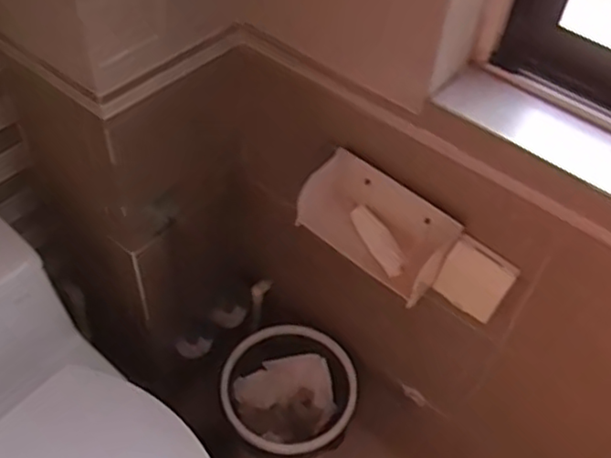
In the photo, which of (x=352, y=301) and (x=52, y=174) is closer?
(x=52, y=174)

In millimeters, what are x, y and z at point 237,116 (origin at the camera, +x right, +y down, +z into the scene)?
(-107, -178, 1045)

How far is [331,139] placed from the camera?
1154mm

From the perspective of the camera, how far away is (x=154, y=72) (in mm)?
893

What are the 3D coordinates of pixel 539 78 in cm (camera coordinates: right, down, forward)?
(30.6, -19.6, 86.3)

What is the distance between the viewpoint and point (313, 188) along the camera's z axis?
3.293 feet

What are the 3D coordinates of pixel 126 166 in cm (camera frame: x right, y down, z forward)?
(-26.2, -9.1, 96.7)

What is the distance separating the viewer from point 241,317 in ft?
4.540

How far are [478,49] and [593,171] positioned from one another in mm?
214

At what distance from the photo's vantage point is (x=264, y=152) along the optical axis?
112.2 centimetres

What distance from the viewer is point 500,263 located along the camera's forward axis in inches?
35.92

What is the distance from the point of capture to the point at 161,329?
1285 mm

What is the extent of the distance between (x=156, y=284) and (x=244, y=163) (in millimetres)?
280

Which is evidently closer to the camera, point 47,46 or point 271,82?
point 271,82

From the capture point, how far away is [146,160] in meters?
0.986

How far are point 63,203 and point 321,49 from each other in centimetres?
54.2

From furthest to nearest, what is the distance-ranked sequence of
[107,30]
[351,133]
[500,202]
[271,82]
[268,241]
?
[268,241] > [351,133] > [271,82] > [500,202] > [107,30]

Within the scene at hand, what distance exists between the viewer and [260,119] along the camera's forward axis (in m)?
1.070

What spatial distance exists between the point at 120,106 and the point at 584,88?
0.612 meters

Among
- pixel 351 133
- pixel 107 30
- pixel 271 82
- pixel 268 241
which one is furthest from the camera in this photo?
pixel 268 241

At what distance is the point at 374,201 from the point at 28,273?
52.8 centimetres

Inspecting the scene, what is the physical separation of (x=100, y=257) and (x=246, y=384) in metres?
0.386

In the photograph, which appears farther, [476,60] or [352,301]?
[352,301]
